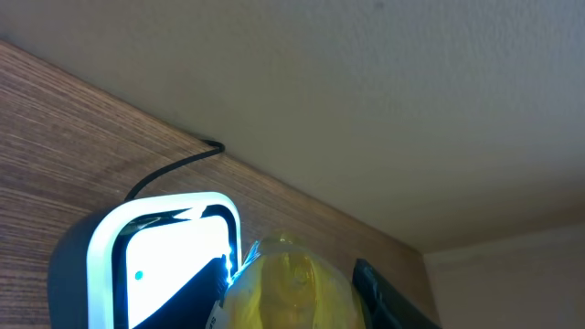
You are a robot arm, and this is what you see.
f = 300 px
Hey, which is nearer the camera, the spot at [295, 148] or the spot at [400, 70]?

The spot at [400, 70]

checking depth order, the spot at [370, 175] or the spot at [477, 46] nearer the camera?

The spot at [477, 46]

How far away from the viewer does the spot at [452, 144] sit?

33.6 centimetres

